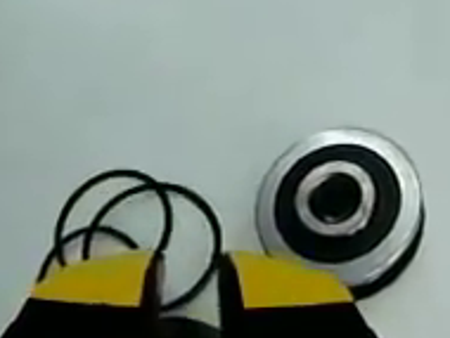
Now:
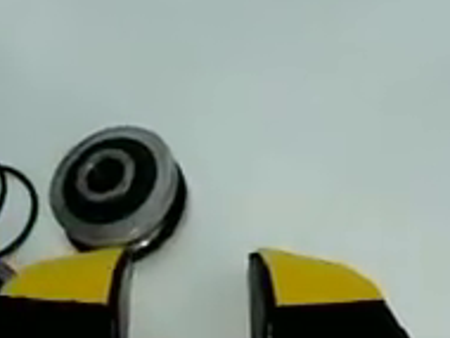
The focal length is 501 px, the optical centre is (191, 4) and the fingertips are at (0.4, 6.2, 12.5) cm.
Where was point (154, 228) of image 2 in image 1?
[389, 262]
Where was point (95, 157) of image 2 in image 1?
[319, 172]
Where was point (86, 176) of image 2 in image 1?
[308, 199]
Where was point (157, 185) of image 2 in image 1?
[401, 214]
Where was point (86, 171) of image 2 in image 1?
[307, 192]
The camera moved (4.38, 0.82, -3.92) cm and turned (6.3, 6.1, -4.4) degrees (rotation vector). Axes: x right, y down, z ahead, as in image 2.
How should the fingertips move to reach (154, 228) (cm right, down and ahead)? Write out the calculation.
In image 1: (389, 262)
Lens distortion: too large to triangulate
Depth by eye ≈ 13.3 cm
Right of the camera ≈ -1.1 cm
Down from the camera ≈ 6.4 cm
Offset = (right, down, depth) − fingertips = (-1.1, 6.4, 13.3) − (0.4, 6.2, 12.5) = (-1.5, 0.2, 0.8) cm
Would the fingertips close on that exact spot? maybe
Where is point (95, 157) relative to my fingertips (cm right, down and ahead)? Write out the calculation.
In image 1: (319, 172)
Lens distortion: significant, but it mostly cancels in the depth
Without the rotation = (319, 172) rotated by (-6.3, -6.1, 4.4) degrees = (252, 239)
Parallax in x = 252 − 95 = 157 px
Pixels from centre = 252 − 191 = 61 px
Depth = (focal length × move right − pixels from centre × move ahead) / parallax = (501 × 4.38 − 61 × (-3.92)) / 157 = (2194.38 − (-239.12)) / 157 = 2433.5 / 157 = 15.5 cm
Right of the camera ≈ -3.1 cm
Down from the camera ≈ 4.9 cm
Offset = (right, down, depth) − fingertips = (-3.1, 4.9, 15.5) − (0.4, 6.2, 12.5) = (-3.5, -1.3, 3.0) cm
Would the fingertips close on that exact spot? no
